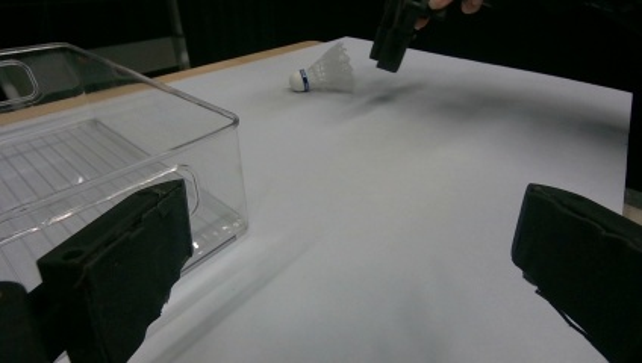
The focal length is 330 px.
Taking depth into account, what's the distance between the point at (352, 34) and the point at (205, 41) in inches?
54.1
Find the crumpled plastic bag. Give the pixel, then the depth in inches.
crumpled plastic bag not visible
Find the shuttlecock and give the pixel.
(323, 71)
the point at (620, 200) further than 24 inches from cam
no
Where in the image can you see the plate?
not in the image
